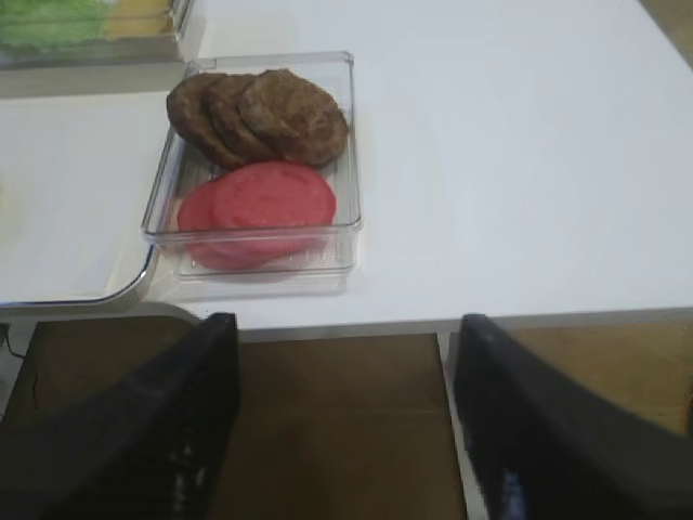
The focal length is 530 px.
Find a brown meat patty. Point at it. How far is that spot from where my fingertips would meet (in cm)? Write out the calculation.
Where the fingertips would meet: at (347, 352), depth ≈ 12.2 cm
Brown meat patty: at (287, 111), depth ≈ 39.4 cm
Ahead = object depth − fingertip depth = 39.4 − 12.2 = 27.2 cm
Right of the fingertips ≈ -4.6 cm
Down from the fingertips ≈ -12.4 cm
Total distance = √(ahead² + right² + down²) = √(27.2² + (-4.6)² + (-12.4)²) = 30.2 cm
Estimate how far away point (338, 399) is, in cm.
113.7
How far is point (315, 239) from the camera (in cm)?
33.4
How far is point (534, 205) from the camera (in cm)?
38.8
